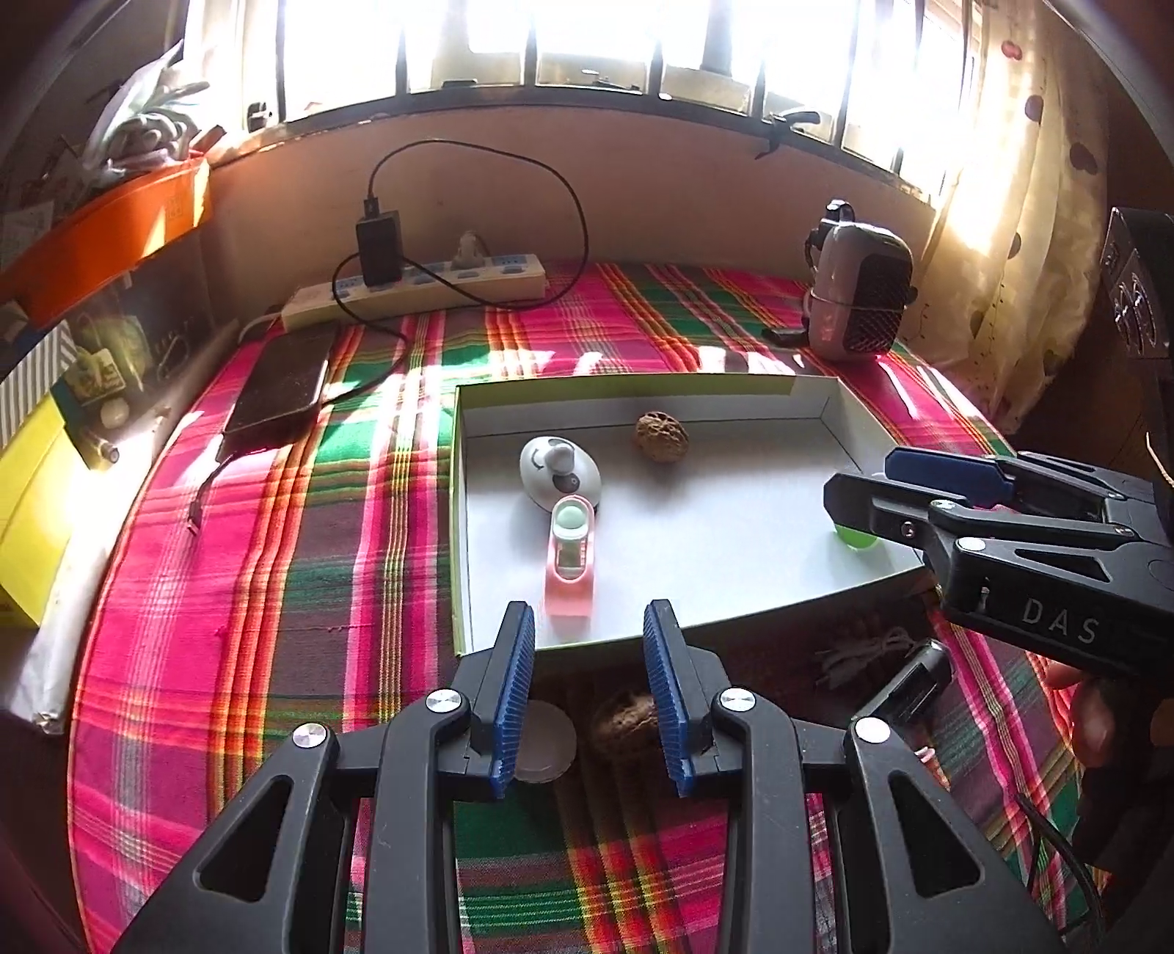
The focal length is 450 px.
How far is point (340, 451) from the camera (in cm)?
23.2
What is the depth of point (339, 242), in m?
0.39
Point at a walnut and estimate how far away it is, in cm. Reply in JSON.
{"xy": [661, 435], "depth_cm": 22.1}
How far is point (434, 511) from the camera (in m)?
0.21
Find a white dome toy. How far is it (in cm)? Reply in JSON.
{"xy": [558, 470], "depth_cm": 20.0}
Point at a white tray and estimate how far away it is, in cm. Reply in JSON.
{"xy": [844, 412], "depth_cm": 25.7}
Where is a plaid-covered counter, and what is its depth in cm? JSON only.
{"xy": [294, 551], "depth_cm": 18.6}
